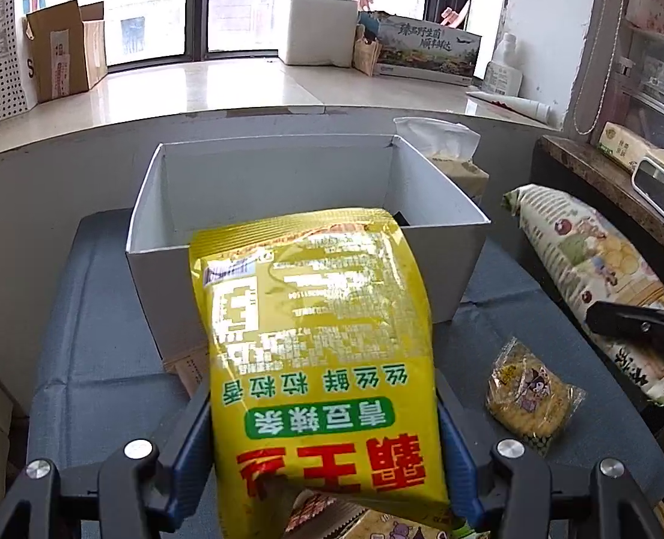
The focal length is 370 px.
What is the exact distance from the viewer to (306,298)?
0.345 feet

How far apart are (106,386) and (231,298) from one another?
0.243m

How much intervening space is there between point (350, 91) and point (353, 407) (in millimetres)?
616

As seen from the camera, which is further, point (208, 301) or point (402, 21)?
point (402, 21)

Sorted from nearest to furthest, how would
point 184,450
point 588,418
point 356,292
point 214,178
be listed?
point 184,450 < point 356,292 < point 588,418 < point 214,178

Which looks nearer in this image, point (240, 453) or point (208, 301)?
point (240, 453)

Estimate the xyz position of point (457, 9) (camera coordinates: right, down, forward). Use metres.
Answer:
(0.388, -0.802, 0.885)

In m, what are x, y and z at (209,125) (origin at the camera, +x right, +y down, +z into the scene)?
(-0.165, -0.196, 0.456)

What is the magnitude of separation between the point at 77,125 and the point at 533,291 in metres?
0.663

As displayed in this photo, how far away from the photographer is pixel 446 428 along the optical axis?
0.083 meters

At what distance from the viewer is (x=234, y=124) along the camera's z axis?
18.39 inches

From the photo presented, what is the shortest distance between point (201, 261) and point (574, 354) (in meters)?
0.400

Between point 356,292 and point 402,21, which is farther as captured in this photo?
point 402,21

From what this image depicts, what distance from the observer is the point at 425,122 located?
467mm

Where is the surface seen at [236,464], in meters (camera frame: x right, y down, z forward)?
(-0.023, 0.047, 0.078)

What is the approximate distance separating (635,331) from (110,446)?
0.358 m

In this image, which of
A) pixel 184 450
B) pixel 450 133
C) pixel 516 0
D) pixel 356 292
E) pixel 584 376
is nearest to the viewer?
pixel 184 450

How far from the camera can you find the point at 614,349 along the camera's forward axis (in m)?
0.162

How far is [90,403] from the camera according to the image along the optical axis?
9.70 inches

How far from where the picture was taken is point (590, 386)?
31.0 cm

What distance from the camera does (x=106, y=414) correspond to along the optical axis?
0.243 metres

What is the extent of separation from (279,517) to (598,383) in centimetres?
38.5

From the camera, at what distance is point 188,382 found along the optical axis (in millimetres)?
255
